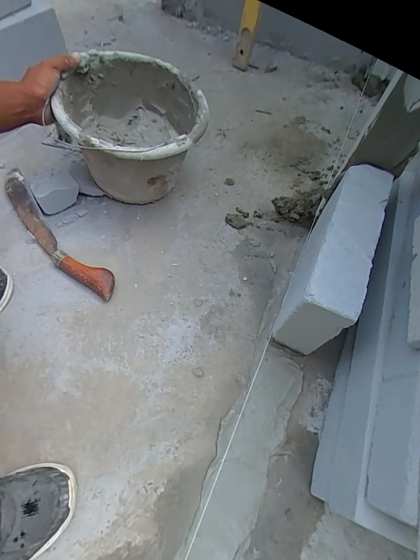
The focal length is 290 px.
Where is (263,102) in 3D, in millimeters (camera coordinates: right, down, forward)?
(157, -525, 865)

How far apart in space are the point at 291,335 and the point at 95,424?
1.211ft

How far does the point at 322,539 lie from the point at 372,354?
0.282 meters

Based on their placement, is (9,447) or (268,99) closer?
(9,447)

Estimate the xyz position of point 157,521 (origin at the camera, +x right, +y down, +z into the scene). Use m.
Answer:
(-0.077, 0.353, 0.427)

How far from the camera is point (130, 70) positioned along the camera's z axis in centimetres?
60.9

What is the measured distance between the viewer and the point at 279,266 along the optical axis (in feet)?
2.075

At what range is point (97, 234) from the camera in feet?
2.075

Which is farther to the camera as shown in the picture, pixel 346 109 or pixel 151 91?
pixel 346 109

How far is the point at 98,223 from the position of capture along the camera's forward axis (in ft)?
2.125

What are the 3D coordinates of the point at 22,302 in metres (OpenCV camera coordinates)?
(-0.358, 0.043, 0.560)

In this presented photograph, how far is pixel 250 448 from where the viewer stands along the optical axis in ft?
1.552

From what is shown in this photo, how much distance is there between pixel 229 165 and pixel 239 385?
53.0 cm

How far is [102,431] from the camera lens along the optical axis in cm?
47.3

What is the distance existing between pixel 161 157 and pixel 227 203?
226 mm

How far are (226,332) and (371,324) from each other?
0.815ft

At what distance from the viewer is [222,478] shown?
0.453 meters

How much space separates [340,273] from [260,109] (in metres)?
0.658

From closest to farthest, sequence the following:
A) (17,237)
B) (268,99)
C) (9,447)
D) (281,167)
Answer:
(9,447) < (17,237) < (281,167) < (268,99)

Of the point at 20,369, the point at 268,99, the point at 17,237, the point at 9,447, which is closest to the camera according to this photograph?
the point at 9,447

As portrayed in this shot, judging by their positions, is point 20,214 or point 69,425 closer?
point 69,425

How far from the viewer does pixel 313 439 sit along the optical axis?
0.490m

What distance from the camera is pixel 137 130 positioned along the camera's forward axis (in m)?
0.642
